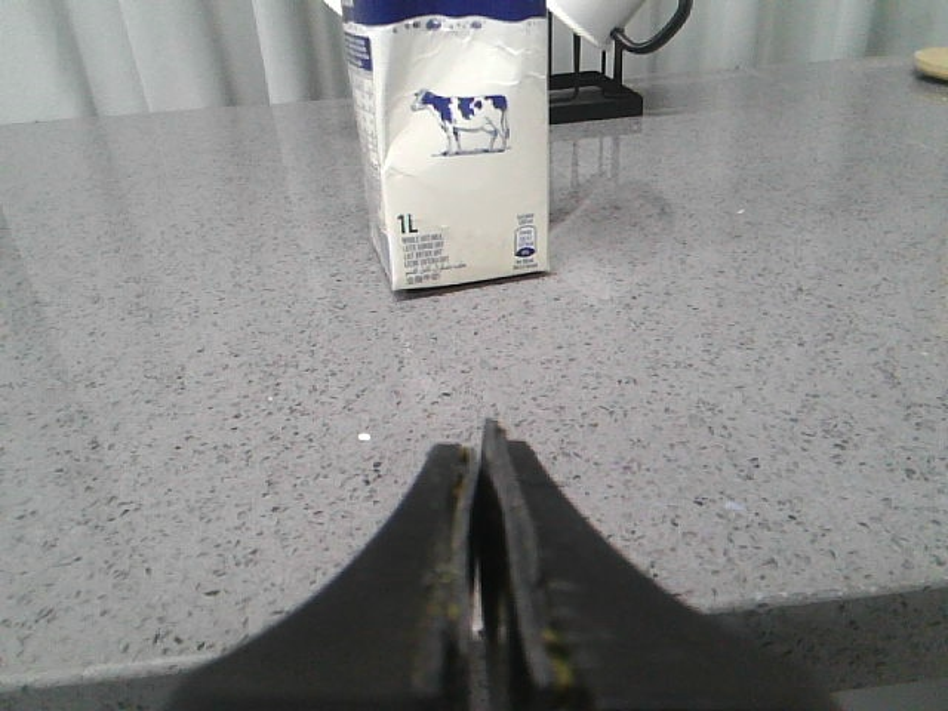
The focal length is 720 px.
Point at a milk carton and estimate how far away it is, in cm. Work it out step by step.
Location: (446, 73)
Endpoints: (362, 144), (547, 144)
Size in the image = 547 - 362 = 185 px
Real size ≈ 7.9 cm
Distance from the camera = focal length * real size / size in the image = 720 * 7.9 / 185 = 30.7 cm
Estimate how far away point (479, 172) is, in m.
0.30
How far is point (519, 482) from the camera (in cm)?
10.2
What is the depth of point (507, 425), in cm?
23.7
